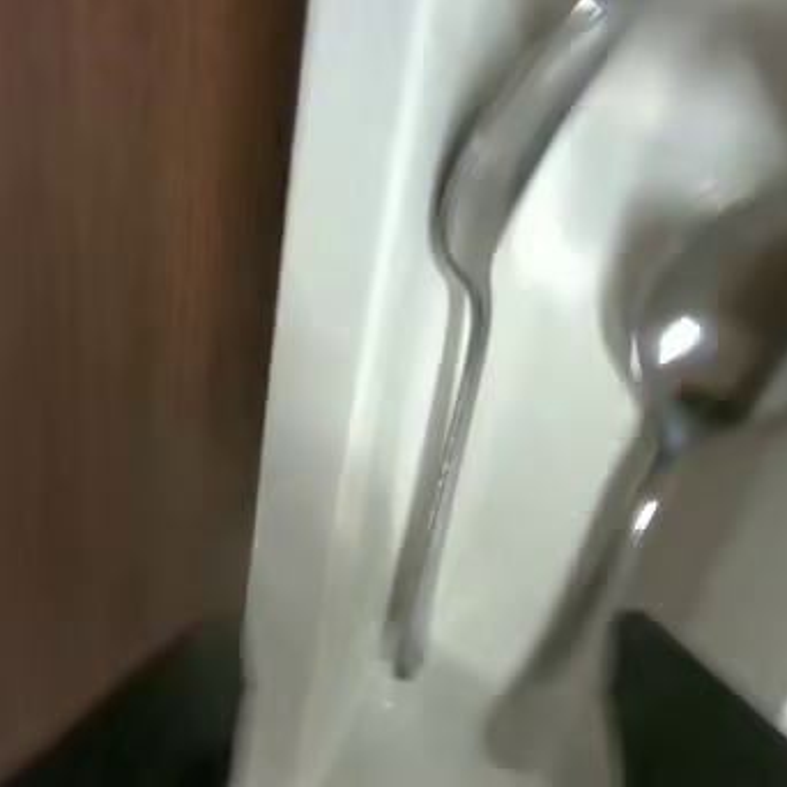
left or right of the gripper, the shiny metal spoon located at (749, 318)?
right

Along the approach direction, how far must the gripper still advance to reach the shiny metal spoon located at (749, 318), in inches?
3.2 in

